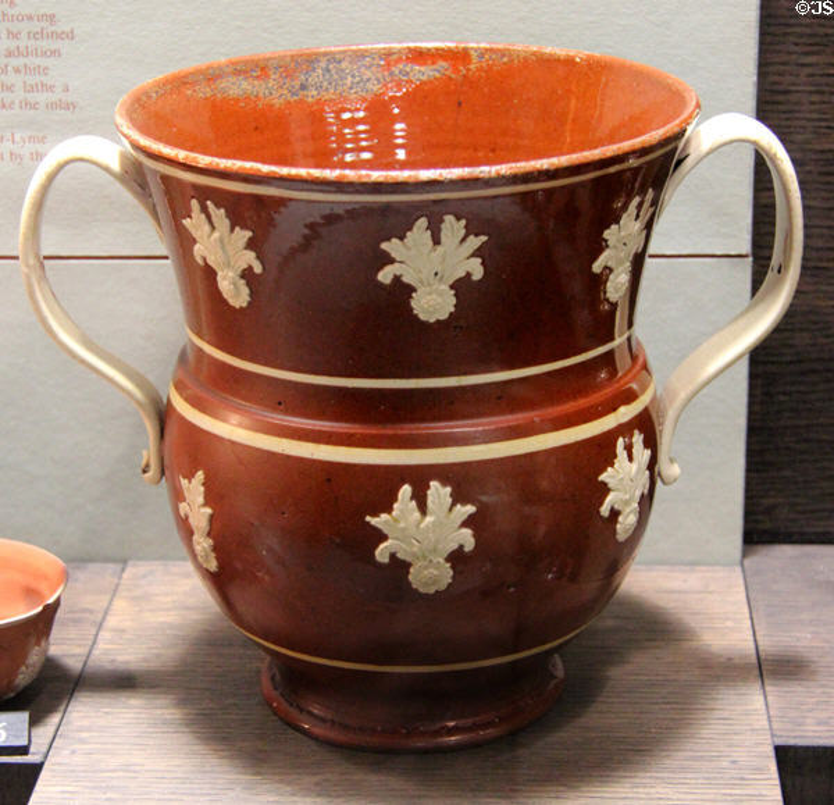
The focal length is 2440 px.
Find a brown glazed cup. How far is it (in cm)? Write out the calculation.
Pixel: (410, 356)
Edges: (399, 745), (421, 45)
Size in pixels = √((421 − 399)² + (745 − 45)²) = 700 px
Physical size ≈ 18.2 cm
Depth = focal length × physical size ÷ size in pixels = 2440 × 18.2 ÷ 700 = 63.4 cm
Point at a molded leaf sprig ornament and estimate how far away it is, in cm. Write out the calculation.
Pixel: (424, 535)
Edges: (423, 591), (431, 481)
Size in pixels = √((431 − 423)² + (591 − 481)²) = 110 px
Physical size ≈ 2.8 cm
Depth = focal length × physical size ÷ size in pixels = 2440 × 2.8 ÷ 110 = 62.1 cm
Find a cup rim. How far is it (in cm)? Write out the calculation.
Pixel: (399, 175)
Edges: (116, 125), (699, 109)
Size in pixels = √((699 − 116)² + (125 − 109)²) = 583 px
Physical size ≈ 14.4 cm
Depth = focal length × physical size ÷ size in pixels = 2440 × 14.4 ÷ 583 = 60.3 cm
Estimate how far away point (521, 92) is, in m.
0.704
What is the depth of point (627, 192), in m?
0.614
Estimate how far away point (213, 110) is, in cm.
69.1
